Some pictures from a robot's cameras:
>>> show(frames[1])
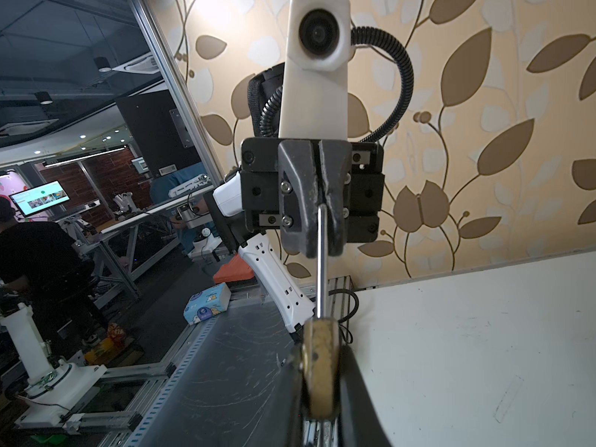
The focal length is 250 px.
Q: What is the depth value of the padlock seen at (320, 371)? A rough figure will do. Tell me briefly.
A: About 3 inches from the camera.
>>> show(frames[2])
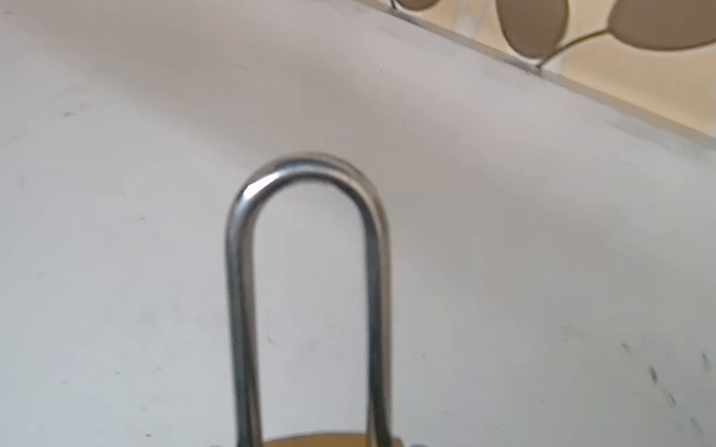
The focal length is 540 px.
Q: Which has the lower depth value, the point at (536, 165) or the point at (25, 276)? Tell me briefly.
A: Closer: the point at (25, 276)
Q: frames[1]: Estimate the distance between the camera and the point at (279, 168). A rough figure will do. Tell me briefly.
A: 6 inches.
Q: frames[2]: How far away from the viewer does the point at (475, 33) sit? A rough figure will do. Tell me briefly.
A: Maybe 21 inches.
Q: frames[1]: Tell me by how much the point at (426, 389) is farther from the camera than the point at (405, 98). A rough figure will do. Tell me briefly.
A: It's 11 inches farther away.
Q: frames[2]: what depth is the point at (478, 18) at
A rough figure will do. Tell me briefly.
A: It's about 21 inches away.
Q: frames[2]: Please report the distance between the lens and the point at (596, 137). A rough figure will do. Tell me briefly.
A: Roughly 18 inches from the viewpoint.
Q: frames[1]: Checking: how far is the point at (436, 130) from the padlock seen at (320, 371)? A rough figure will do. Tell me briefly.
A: 27 inches
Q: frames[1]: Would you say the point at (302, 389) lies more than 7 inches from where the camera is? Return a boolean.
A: false
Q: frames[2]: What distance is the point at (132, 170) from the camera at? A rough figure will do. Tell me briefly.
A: Depth: 16 inches.
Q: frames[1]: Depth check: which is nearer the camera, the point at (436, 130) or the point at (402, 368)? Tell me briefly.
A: The point at (402, 368), I think.
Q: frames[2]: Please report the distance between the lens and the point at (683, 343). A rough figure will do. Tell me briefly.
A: Around 15 inches.
